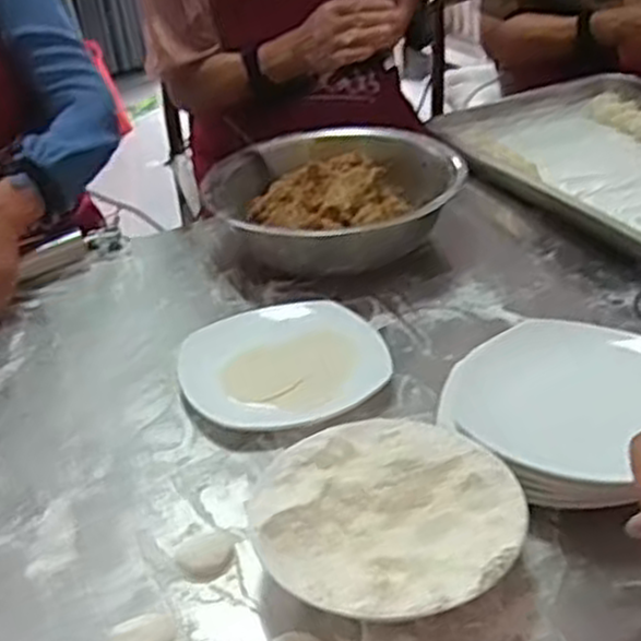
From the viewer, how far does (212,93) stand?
122.7cm

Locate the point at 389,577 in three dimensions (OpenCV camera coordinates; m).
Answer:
(0.041, 0.154, 0.513)

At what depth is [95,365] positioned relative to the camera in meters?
0.818

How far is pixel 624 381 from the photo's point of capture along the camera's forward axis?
65.7 cm

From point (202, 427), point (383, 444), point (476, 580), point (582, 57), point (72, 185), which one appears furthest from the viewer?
point (582, 57)

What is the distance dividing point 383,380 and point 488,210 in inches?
16.79

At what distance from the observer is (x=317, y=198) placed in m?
0.945

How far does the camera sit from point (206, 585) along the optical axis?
57.6cm

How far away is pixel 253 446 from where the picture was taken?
70.3 centimetres

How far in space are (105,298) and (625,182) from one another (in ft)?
2.090

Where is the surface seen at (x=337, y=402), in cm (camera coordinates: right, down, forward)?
(1.5, 6.9, 72.3)

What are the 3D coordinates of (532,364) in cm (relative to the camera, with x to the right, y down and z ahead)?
(16.6, 3.4, 67.5)

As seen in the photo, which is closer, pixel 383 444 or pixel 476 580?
pixel 476 580

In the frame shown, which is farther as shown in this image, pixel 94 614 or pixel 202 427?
pixel 202 427

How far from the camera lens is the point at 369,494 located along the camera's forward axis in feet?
1.876

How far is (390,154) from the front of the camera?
102.1 centimetres

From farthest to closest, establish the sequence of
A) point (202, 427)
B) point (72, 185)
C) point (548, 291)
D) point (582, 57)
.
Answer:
point (582, 57) → point (72, 185) → point (548, 291) → point (202, 427)

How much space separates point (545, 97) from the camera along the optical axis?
4.218 ft

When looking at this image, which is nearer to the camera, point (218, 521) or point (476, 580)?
point (476, 580)

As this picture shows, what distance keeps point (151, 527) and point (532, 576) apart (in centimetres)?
27.1

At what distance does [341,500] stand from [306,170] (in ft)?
1.695

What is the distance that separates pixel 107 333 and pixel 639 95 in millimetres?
837

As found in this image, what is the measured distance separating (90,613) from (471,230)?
0.685 m
